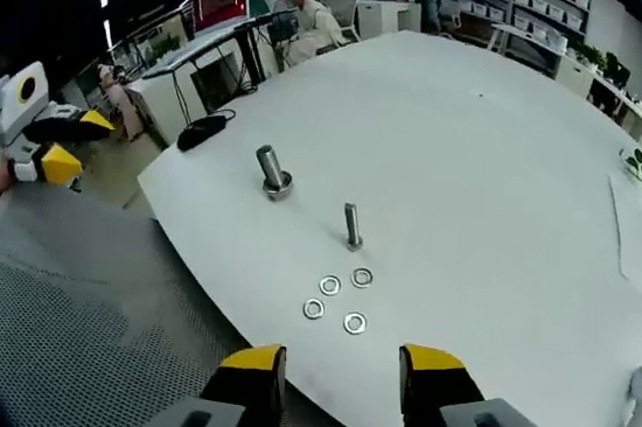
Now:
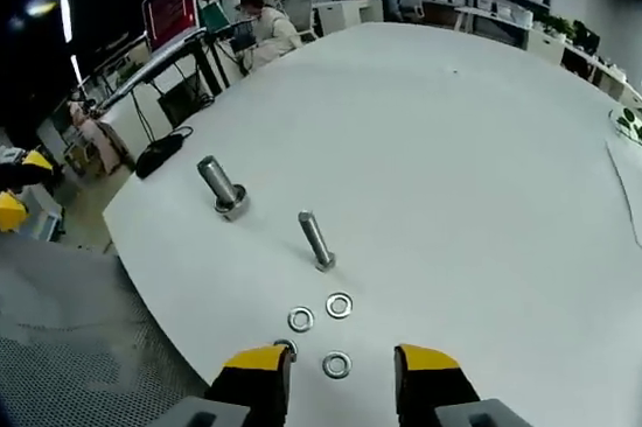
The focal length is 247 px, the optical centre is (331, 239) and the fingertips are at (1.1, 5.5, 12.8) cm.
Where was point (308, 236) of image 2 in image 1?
[348, 222]
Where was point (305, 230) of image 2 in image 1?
[347, 217]
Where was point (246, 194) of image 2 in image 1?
[292, 180]
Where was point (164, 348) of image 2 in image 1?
[191, 305]
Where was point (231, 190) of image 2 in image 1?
[279, 176]
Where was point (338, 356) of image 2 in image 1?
[357, 316]
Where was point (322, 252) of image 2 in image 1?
[355, 236]
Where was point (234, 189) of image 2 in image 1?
[281, 175]
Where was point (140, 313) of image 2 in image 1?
[173, 273]
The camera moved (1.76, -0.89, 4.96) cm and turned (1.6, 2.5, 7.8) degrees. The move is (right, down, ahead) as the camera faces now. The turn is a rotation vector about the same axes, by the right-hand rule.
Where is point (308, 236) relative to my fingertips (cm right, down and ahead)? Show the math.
Match in image 1: (348, 222)
Lens distortion: small
With the camera's turn undone = (348, 222) rotated by (-1.6, -2.5, -7.8) degrees = (335, 228)
Parallax in x = 335 - 308 = 27 px
Pixels from centre = 335 - 331 = 4 px
Depth = (focal length × move right - pixels from centre × move ahead) / parallax = (247 × 1.76 - 4 × 4.96) / 27 = (434.72 - 19.84) / 27 = 414.88 / 27 = 15.4 cm
Right of the camera = (x - centre x) × depth / focal length = (308 - 331) × 15.4 / 247 = -1.4 cm
Down from the camera = (y - centre y) × depth / focal length = (236 - 239) × 15.4 / 247 = -0.2 cm
From the fingertips = (right, down, depth) - fingertips = (-1.4, -0.2, 15.4) - (1.1, 5.5, 12.8) = (-2.5, -5.7, 2.6) cm
Is that point where the fingertips would close? no
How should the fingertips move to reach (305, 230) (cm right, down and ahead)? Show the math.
Match in image 1: (347, 217)
Lens distortion: small
With the camera's turn undone = (347, 217) rotated by (-1.6, -2.5, -7.8) degrees = (334, 223)
Parallax in x = 334 - 305 = 29 px
Pixels from centre = 334 - 331 = 3 px
Depth = (focal length × move right - pixels from centre × move ahead) / parallax = (247 × 1.76 - 3 × 4.96) / 29 = (434.72 - 14.88) / 29 = 419.84 / 29 = 14.5 cm
Right of the camera = (x - centre x) × depth / focal length = (305 - 331) × 14.5 / 247 = -1.5 cm
Down from the camera = (y - centre y) × depth / focal length = (230 - 239) × 14.5 / 247 = -0.5 cm
From the fingertips = (right, down, depth) - fingertips = (-1.5, -0.5, 14.5) - (1.1, 5.5, 12.8) = (-2.6, -6.0, 1.7) cm
Is that point where the fingertips would close? no
